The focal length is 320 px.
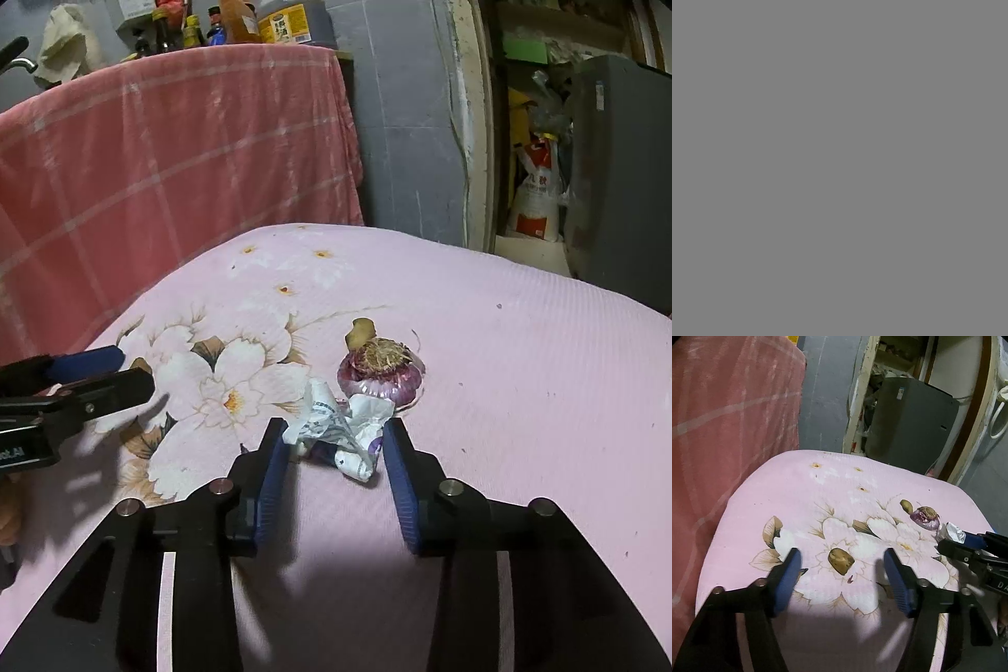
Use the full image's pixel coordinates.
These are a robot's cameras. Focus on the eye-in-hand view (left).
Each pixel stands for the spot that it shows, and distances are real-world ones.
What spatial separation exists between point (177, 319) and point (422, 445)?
183 mm

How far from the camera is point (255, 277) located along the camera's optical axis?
23.6 centimetres

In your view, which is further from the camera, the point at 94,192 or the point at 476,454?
the point at 94,192

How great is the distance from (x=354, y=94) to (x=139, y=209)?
491 mm

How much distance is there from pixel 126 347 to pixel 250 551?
19.3cm

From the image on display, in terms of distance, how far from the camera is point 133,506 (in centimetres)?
6.1

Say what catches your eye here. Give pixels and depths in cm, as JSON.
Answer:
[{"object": "pink flowered cloth", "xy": [515, 372], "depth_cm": 13.7}, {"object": "pink checked towel", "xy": [154, 169], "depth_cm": 25.1}]

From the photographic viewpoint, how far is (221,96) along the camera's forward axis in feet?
0.906

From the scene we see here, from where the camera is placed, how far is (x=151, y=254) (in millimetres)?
288

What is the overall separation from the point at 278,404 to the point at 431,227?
60.2 cm

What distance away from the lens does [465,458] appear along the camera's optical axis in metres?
0.109

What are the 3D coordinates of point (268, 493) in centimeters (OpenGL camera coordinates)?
(-1.9, -4.3, -7.9)

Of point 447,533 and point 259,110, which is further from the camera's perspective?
point 259,110

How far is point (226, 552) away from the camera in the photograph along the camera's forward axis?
56 millimetres

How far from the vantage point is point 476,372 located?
14.3cm

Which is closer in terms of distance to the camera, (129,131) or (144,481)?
(144,481)

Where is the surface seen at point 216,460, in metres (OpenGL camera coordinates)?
(-0.049, -0.051, -0.118)

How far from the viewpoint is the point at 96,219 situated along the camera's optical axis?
21.8cm
